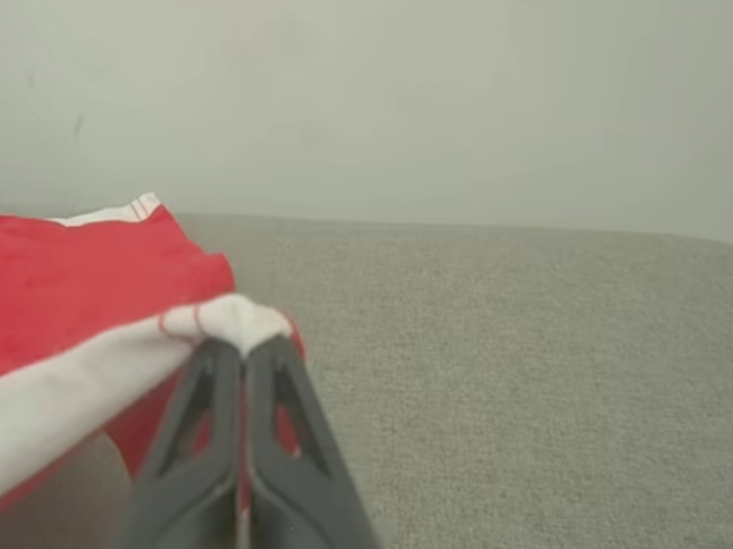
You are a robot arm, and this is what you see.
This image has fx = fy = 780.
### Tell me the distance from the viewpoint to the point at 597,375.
388 millimetres.

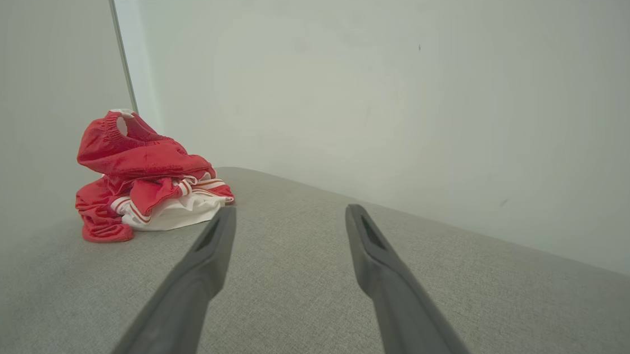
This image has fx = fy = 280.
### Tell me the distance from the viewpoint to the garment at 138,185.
364 millimetres.

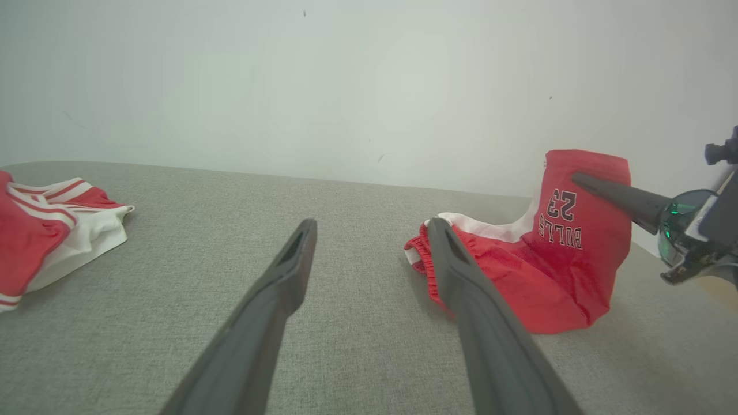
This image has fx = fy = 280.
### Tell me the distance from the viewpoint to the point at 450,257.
86 millimetres.

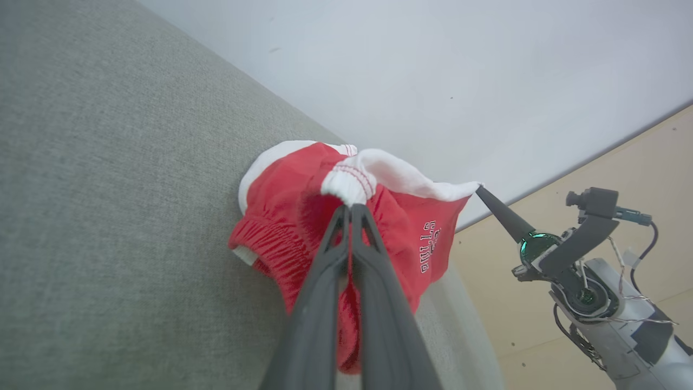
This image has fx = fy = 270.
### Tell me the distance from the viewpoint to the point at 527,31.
558 millimetres.

